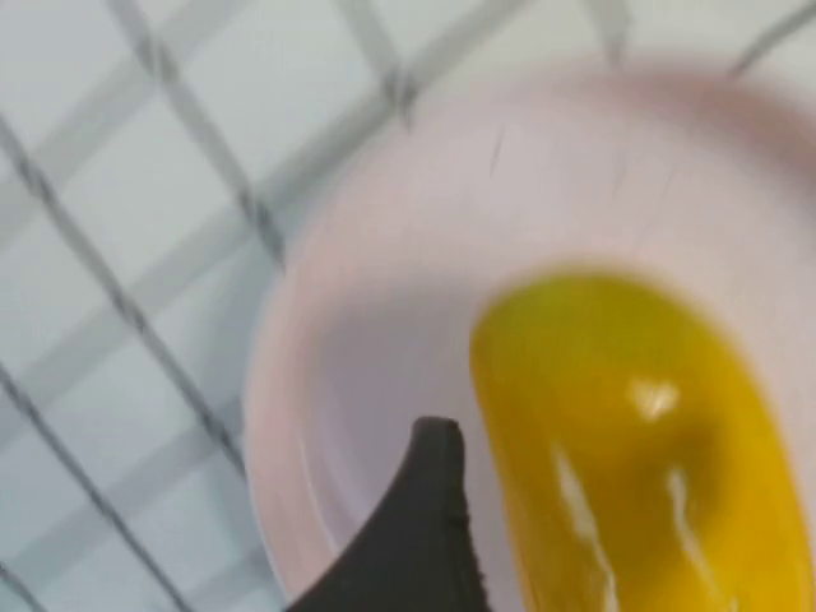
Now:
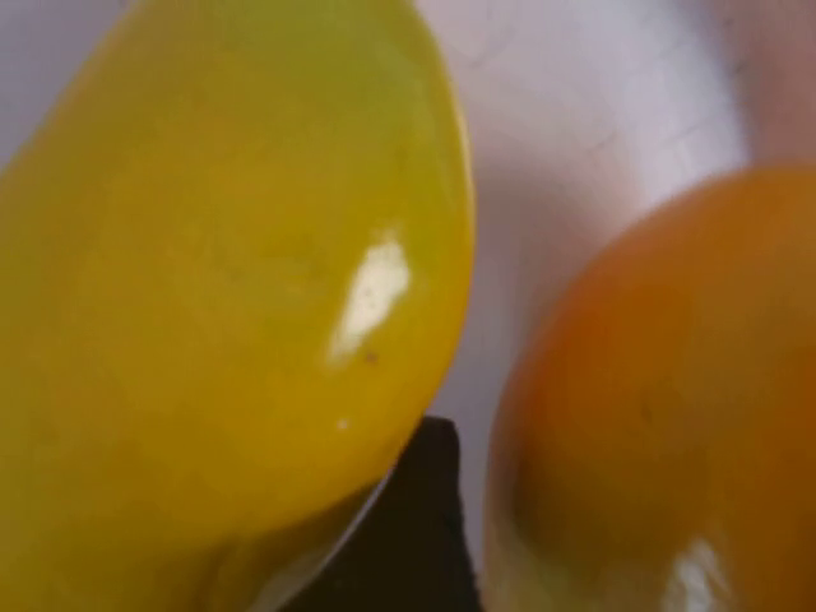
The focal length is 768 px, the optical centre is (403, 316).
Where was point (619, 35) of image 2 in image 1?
[740, 197]
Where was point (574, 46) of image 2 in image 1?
[708, 209]
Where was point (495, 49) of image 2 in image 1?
[651, 222]
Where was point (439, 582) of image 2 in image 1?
on the gripper
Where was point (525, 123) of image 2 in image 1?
[683, 263]
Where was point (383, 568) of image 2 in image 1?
on the gripper
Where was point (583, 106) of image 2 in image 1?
[724, 246]
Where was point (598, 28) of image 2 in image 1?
[724, 195]
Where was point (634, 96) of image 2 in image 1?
[762, 233]
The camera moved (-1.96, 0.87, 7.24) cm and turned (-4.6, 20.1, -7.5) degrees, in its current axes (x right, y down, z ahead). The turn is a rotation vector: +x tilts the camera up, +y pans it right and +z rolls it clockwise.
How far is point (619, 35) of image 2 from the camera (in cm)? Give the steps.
Match in image 1: (740, 197)
Lens distortion: small
With the camera's turn undone = (740, 197) rotated by (4.6, -20.1, 7.5) degrees = (469, 171)
Shift in x = 469 - 619 = -150 px
Pixels from centre = 469 - 403 = 66 px
Depth = (focal length × move right - pixels from centre × move ahead) / shift = (768 × (-1.96) - 66 × 7.24) / (-150) = (-1505.28 - 477.84) / (-150) = -1983.12 / (-150) = 13.2 cm
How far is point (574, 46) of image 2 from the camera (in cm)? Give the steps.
Match in image 1: (708, 209)
Lens distortion: small
With the camera's turn undone = (708, 209) rotated by (4.6, -20.1, 7.5) degrees = (441, 177)
Shift in x = 441 - 574 = -133 px
Pixels from centre = 441 - 403 = 38 px
Depth = (focal length × move right - pixels from centre × move ahead) / shift = (768 × (-1.96) - 38 × 7.24) / (-133) = (-1505.28 - 275.12) / (-133) = -1780.4 / (-133) = 13.4 cm
